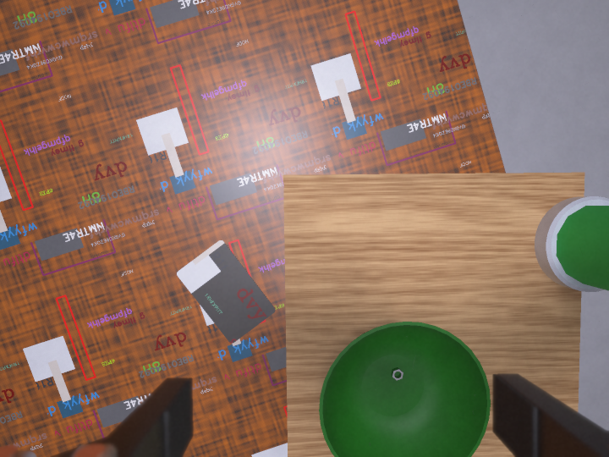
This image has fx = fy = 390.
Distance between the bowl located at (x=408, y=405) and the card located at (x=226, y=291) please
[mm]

208 mm.

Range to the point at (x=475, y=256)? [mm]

378 mm.

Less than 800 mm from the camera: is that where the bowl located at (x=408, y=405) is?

Yes.

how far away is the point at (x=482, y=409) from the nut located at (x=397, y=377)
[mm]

76 mm.

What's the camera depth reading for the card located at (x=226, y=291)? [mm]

369 mm.

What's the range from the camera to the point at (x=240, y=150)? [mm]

363 mm.

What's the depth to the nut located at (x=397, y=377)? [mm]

375 mm.

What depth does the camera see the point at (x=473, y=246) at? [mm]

378 mm.

